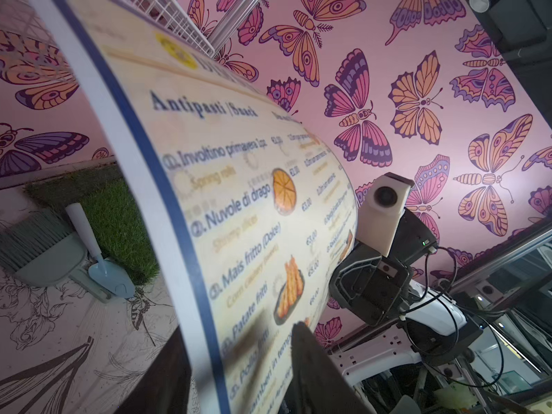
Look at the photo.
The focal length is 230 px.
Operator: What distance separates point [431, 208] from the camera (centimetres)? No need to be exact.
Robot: Approx. 80 centimetres.
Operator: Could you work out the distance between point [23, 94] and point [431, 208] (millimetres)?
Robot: Approx. 1005 millimetres.
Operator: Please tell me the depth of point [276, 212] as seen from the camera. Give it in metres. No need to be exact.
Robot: Approx. 0.10 metres.
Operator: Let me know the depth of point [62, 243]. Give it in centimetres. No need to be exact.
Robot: Approx. 37 centimetres.
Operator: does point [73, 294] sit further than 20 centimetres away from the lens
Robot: Yes.
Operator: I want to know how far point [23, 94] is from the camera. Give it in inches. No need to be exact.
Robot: Approx. 12 inches.
